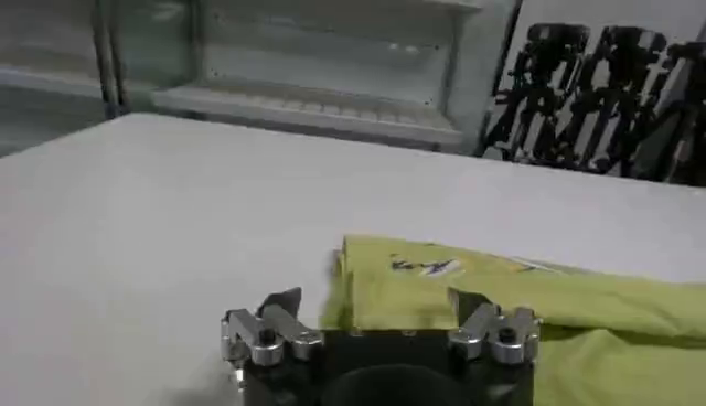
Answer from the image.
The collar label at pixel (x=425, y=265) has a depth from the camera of 292 millimetres.
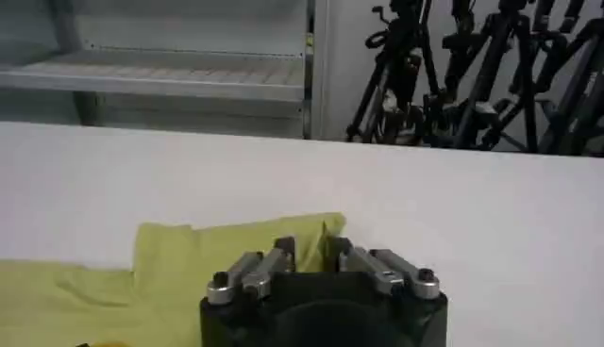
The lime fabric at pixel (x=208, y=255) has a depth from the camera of 221 millimetres.
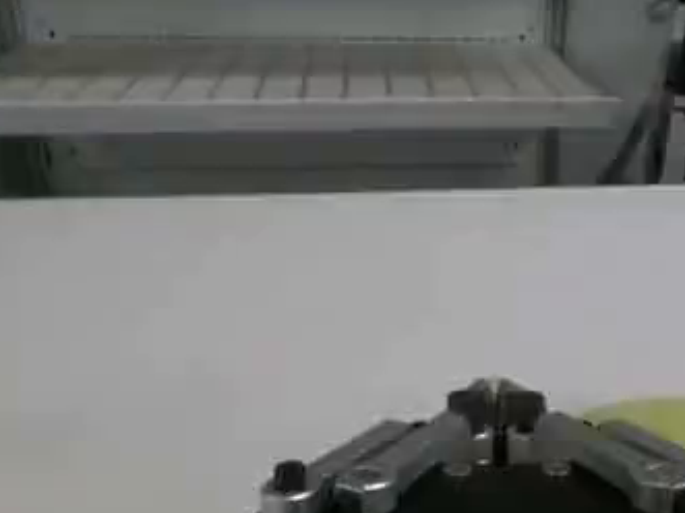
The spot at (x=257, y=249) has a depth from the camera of 389 millimetres.
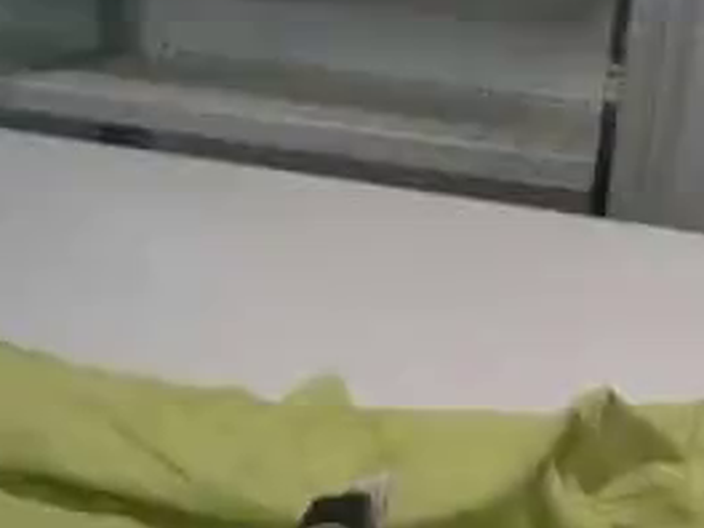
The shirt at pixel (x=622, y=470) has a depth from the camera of 304 millimetres.
